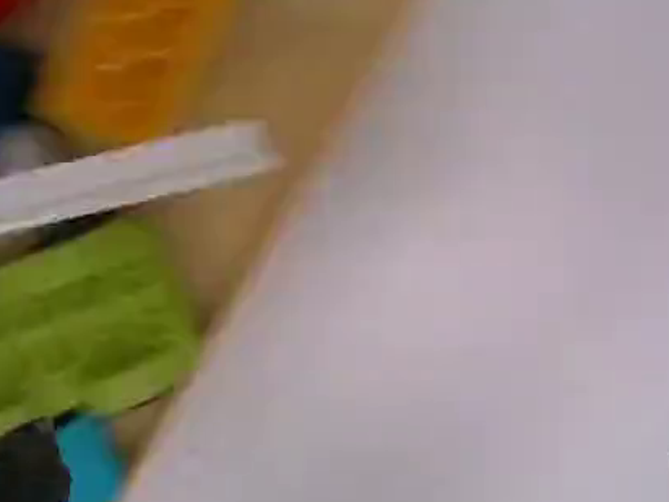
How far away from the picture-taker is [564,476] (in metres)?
0.25

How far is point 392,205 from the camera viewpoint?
0.717 ft

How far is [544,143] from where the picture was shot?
0.21m

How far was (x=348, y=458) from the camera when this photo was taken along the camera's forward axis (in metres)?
0.25

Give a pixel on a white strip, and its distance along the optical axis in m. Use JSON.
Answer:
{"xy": [98, 184], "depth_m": 0.177}

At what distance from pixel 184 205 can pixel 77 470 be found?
0.09 meters

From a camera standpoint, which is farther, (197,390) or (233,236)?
(197,390)

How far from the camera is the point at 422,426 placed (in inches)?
9.56

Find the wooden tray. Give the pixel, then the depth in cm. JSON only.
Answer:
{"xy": [309, 135], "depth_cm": 20.8}

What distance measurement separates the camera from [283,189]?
0.701ft

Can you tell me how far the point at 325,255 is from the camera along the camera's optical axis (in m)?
0.22

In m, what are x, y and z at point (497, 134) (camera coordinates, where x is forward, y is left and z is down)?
(0.211, -0.055, -0.040)

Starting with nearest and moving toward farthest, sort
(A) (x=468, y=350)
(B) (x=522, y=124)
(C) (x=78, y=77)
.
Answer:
(C) (x=78, y=77) → (B) (x=522, y=124) → (A) (x=468, y=350)

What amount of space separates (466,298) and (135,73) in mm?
133

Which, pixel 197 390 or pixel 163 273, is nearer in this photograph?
pixel 163 273

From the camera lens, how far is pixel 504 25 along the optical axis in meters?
0.20

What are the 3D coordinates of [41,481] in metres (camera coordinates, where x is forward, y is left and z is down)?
(0.092, 0.041, 0.032)

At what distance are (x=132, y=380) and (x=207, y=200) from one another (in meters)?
0.06

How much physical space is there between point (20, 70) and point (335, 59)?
0.311 ft
